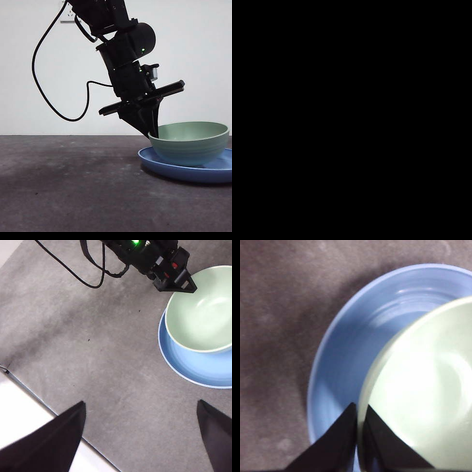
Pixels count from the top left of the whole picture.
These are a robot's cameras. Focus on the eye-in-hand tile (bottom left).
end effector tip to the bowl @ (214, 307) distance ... 29 cm.
